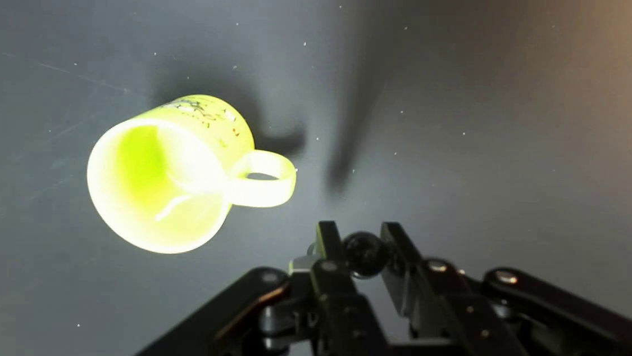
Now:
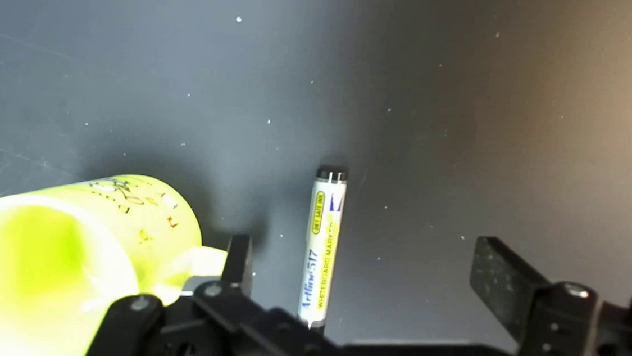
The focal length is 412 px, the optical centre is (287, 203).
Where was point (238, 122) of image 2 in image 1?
[279, 45]
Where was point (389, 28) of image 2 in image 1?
out of view
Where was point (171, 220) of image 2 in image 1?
[234, 130]
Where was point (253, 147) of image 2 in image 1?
[292, 66]
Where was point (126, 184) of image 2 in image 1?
[198, 104]
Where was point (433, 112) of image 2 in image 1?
[442, 28]
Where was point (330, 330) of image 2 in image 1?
[357, 210]
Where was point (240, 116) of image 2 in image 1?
[280, 40]
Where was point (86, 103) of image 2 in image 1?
[152, 35]
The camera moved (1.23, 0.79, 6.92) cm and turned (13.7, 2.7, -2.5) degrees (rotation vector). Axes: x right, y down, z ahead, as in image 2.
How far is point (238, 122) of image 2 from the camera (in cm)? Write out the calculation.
Match in image 1: (279, 45)
Lens distortion: small
Without the rotation = (279, 45) rotated by (-13.7, -2.7, 2.5) degrees = (265, 150)
Disparity in y = 150 − 122 = 28 px
Pixels from centre = 150 − 203 = -53 px
Depth = (focal length × move down − pixels from centre × move ahead) / disparity = (412 × 0.79 − (-53) × 6.92) / 28 = (325.48 − (-366.76)) / 28 = 692.24 / 28 = 24.7 cm
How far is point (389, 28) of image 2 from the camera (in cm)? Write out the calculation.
Match in image 1: out of view, so can't triangulate
Depth ≈ 22.9 cm
